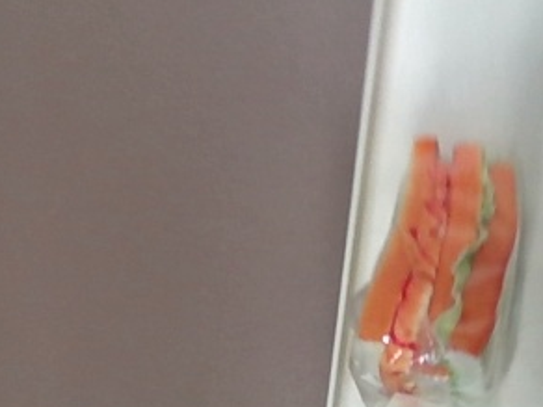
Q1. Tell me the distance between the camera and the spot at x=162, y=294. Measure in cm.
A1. roughly 38.9 centimetres

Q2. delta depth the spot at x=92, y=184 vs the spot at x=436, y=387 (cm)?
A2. roughly 7.1 centimetres

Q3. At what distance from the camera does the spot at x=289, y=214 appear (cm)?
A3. roughly 35.3 centimetres

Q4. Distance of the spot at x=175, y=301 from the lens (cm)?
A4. roughly 38.7 centimetres

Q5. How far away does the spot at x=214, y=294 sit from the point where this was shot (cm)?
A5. roughly 37.9 centimetres

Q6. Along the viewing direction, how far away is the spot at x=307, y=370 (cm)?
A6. roughly 37.6 centimetres

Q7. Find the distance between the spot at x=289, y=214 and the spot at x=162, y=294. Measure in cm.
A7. roughly 8.7 centimetres

